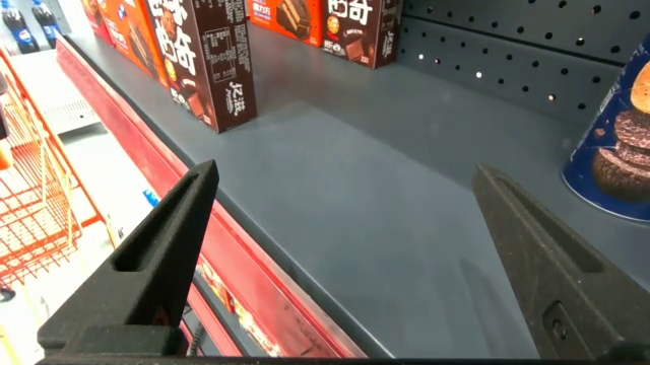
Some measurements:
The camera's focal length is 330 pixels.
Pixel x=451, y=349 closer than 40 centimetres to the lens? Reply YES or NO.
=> YES
